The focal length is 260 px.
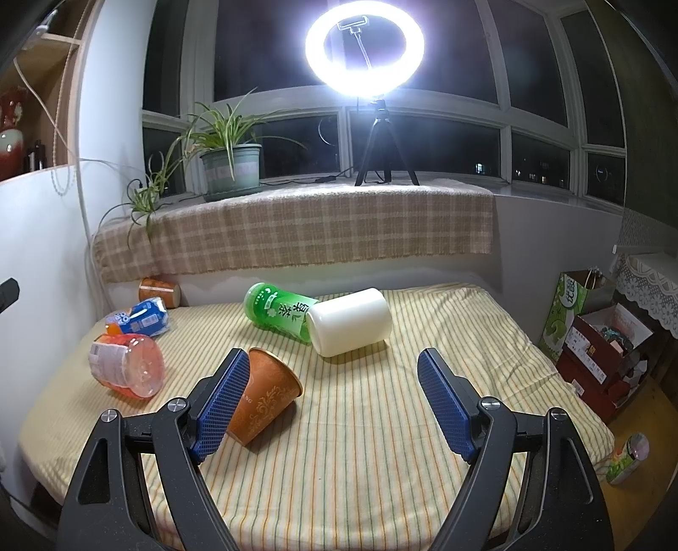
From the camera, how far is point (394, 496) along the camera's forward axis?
0.156 metres

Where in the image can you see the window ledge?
(297, 221)

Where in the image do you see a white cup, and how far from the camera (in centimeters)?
(350,321), 31.0 centimeters

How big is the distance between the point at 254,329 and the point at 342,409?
0.694ft

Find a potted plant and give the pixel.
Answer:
(231,170)

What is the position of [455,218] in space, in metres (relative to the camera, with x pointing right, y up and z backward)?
(0.233, 0.121, -0.452)

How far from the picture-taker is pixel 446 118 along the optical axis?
1.023 meters

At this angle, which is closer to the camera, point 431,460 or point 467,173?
point 431,460

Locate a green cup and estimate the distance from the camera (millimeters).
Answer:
(278,310), 361 millimeters

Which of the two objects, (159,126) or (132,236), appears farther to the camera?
(159,126)

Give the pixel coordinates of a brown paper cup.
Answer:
(265, 399)

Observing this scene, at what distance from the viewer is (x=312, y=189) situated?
50.6 centimetres

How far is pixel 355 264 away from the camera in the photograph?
0.490 m

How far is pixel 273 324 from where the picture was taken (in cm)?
36.9

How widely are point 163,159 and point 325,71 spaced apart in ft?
2.586

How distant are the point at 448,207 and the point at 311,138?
2.855 ft

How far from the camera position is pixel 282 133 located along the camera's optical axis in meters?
1.055

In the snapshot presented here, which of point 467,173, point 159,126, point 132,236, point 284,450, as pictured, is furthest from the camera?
point 467,173

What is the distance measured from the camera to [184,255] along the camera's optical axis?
463 millimetres

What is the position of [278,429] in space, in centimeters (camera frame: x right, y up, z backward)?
(-5.7, -15.0, -23.0)

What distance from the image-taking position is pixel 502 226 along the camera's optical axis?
0.463 meters

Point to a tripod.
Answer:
[382, 129]

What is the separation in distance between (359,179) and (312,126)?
768 mm
